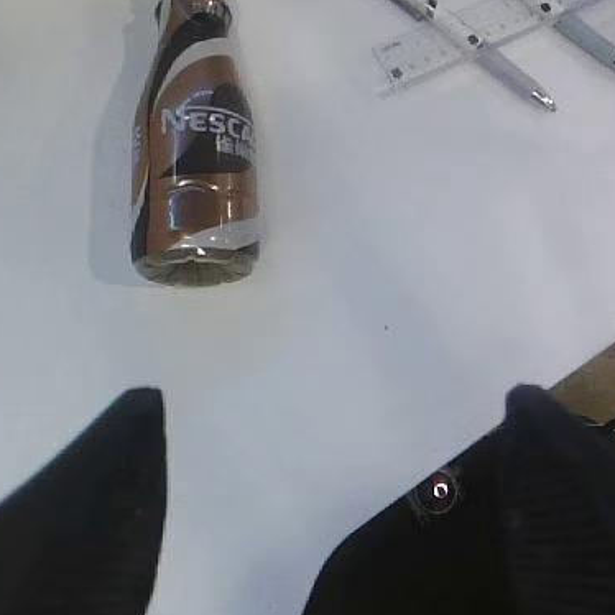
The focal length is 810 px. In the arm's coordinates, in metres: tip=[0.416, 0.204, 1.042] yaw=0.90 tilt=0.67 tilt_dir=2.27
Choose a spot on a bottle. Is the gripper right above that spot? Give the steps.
Bottle: at (196, 212)
Where the gripper would land: (236, 463)
Error right in the image ~ -0.024 m
Error up in the image ~ 0.102 m
Image right, in the arm's axes = (cos(yaw), sin(yaw)) = (cos(0.90), sin(0.90)) = (0.622, 0.783)
Image up, in the arm's axes = (-sin(yaw), cos(yaw)) = (-0.783, 0.622)
Move = error right * image right + error up * image up = -0.024 * (0.622, 0.783) + 0.102 * (-0.783, 0.622) = (-0.095, 0.045) m
Goal = tip + move = (0.416, 0.204) + (-0.095, 0.045) = (0.321, 0.249) m
Distance to move = sqrt((-0.095)**2 + 0.045**2) = 0.105 m
Lined up (within 0.02 m)? 0.105 >= 0.02, so no
